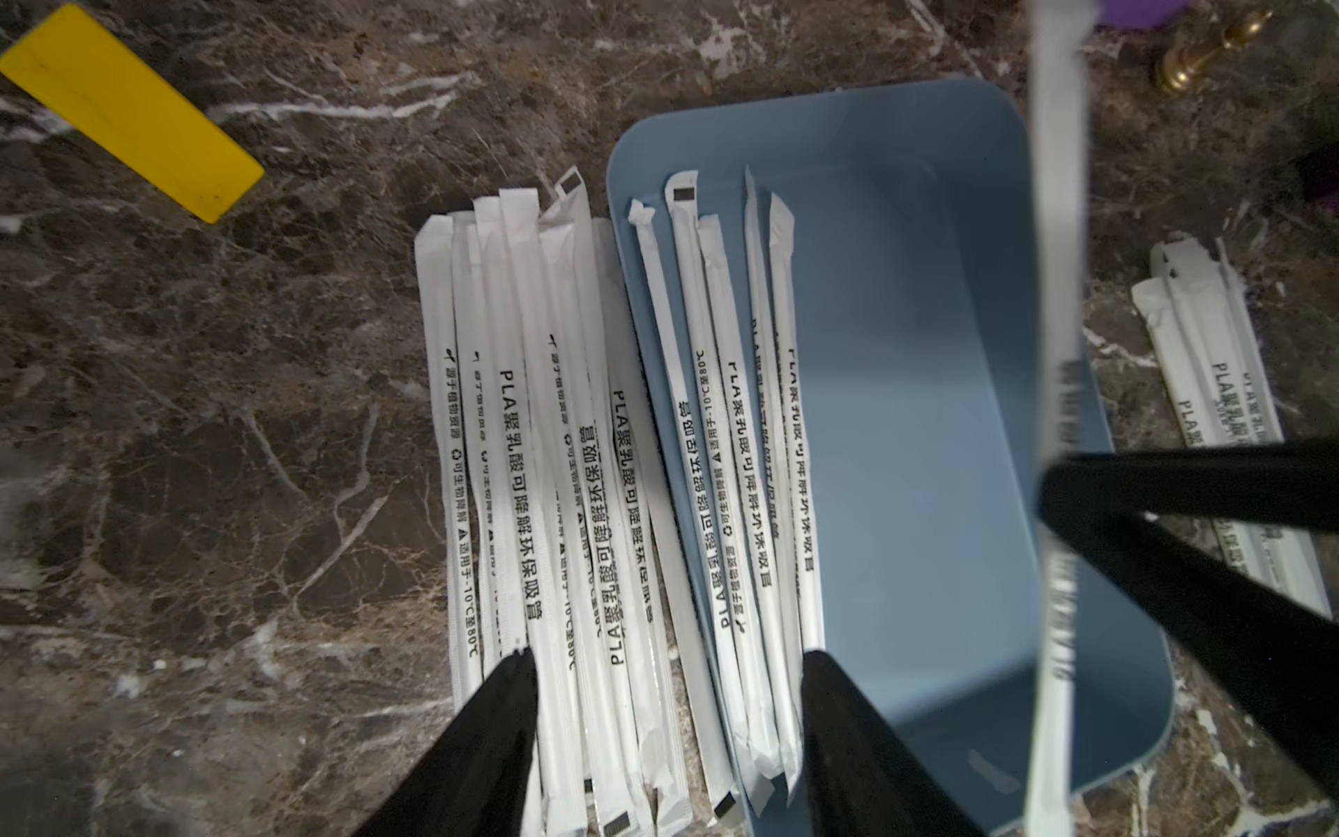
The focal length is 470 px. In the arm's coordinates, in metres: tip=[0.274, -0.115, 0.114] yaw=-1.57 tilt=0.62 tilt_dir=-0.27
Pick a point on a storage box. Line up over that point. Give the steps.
Storage box: pixel (905, 434)
Where the gripper would land: (614, 570)
Error right in the image ≈ 0.136 m
Error up in the image ≈ 0.052 m
Image right, in the arm's axes = (cos(yaw), sin(yaw)) = (cos(-1.57), sin(-1.57)) = (0.001, -1.000)
Image up, in the arm's axes = (-sin(yaw), cos(yaw)) = (1.000, 0.001)
Move = error right * image right + error up * image up = 0.136 * (0.001, -1.000) + 0.052 * (1.000, 0.001) = (0.052, -0.136) m
Target = tip + move = (0.274, -0.115) + (0.052, -0.136) = (0.326, -0.251) m
Length of the move = sqrt(0.052^2 + (-0.136)^2) = 0.146 m
Lined up already (within 0.02 m)? 0.146 >= 0.02, so no
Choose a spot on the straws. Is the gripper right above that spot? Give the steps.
Straws: pixel (521, 471)
Where the gripper would land: (614, 570)
Error right in the image ≈ -0.036 m
Error up in the image ≈ 0.037 m
Image right, in the arm's axes = (cos(yaw), sin(yaw)) = (cos(-1.57), sin(-1.57)) = (0.001, -1.000)
Image up, in the arm's axes = (-sin(yaw), cos(yaw)) = (1.000, 0.001)
Move = error right * image right + error up * image up = -0.036 * (0.001, -1.000) + 0.037 * (1.000, 0.001) = (0.037, 0.036) m
Target = tip + move = (0.274, -0.115) + (0.037, 0.036) = (0.311, -0.079) m
Length of the move = sqrt(0.037^2 + 0.036^2) = 0.052 m
Lined up (within 0.02 m)? 0.052 >= 0.02, so no
